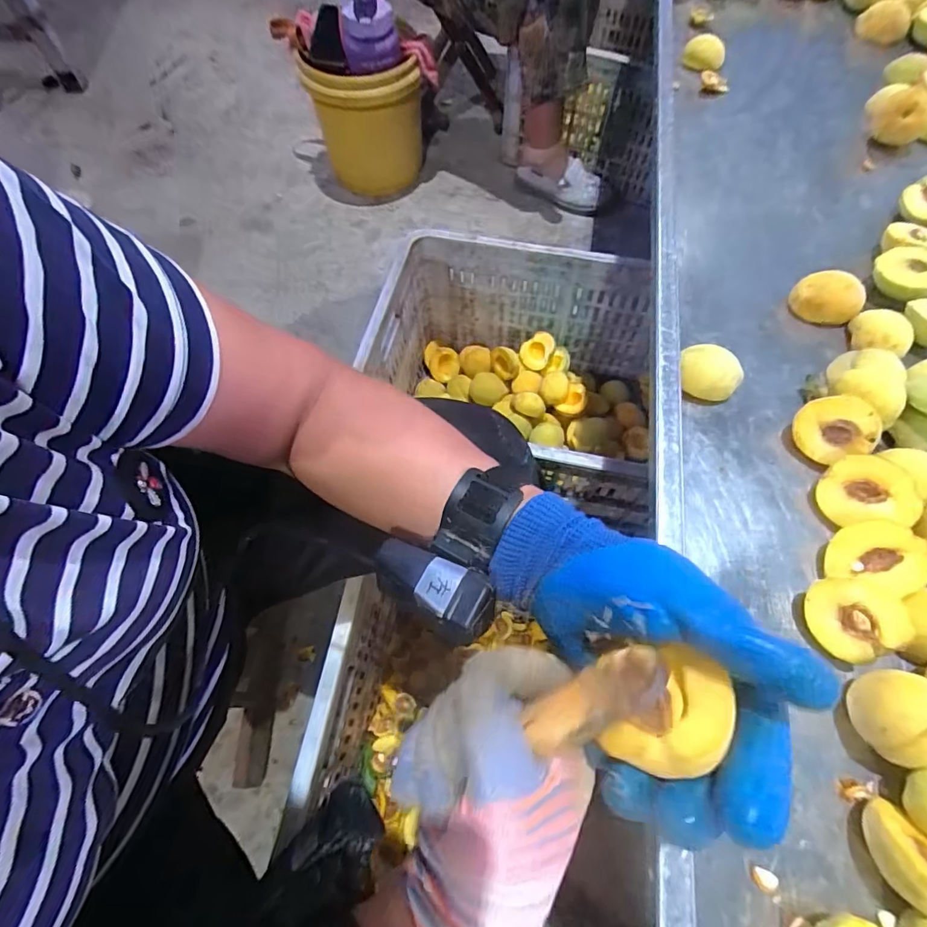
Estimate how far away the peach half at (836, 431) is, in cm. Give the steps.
Opposite edges: (789, 432), (882, 432)
Actual size ≈ 7.9 cm
Size in pixels = 882 - 789 = 93 px
Focal length ≈ 480 px
Depth = focal length × actual size / size in pixels = 480 × 7.9 / 93 = 40.8 cm
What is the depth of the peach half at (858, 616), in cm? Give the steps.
Opposite edges: (803, 622), (912, 622)
Actual size ≈ 7.9 cm
Size in pixels = 912 - 803 = 109 px
Depth = focal length × actual size / size in pixels = 480 × 7.9 / 109 = 34.8 cm
